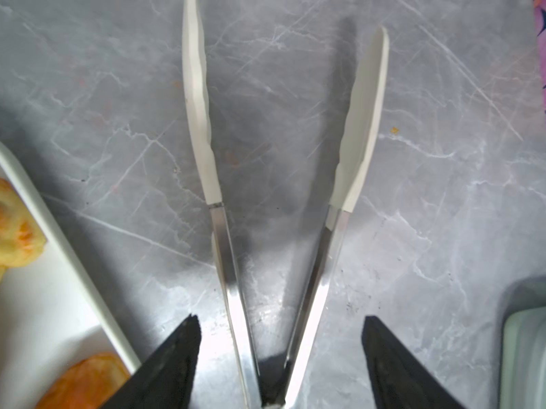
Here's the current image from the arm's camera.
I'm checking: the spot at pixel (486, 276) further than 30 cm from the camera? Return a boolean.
False

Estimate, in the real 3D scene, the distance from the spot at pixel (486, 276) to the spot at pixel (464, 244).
3.4 cm

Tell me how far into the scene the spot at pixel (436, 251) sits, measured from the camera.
16.2 cm

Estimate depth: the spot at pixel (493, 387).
18.6 cm

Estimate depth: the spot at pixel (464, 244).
16.7 cm

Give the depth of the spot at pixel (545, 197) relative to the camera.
17.9 cm

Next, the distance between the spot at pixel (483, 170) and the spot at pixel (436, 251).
6.6 cm

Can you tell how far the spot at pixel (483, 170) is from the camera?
16.4 cm

